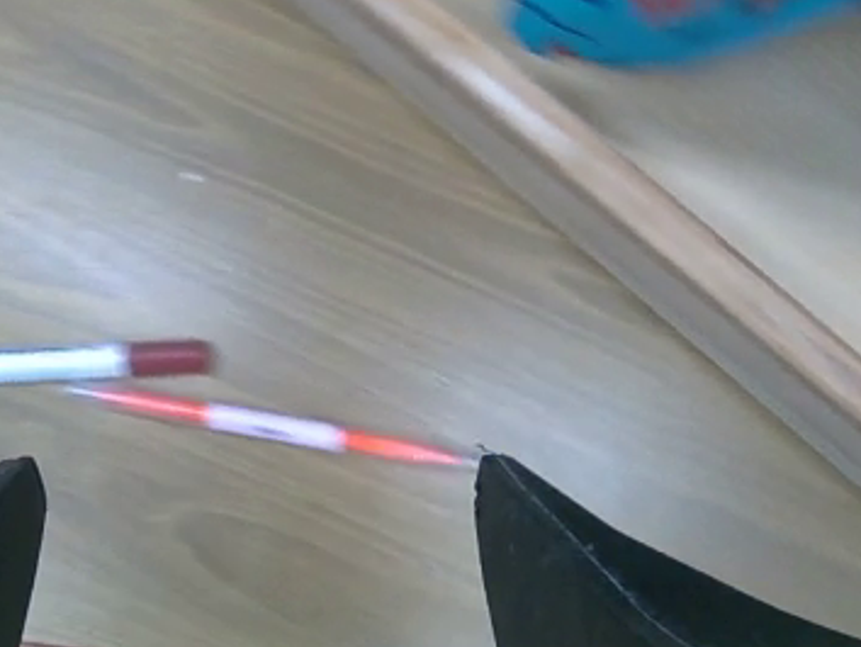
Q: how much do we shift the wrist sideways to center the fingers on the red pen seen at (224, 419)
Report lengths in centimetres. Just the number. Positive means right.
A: -1.8
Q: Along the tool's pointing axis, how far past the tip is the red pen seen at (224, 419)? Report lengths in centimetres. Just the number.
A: 12.8
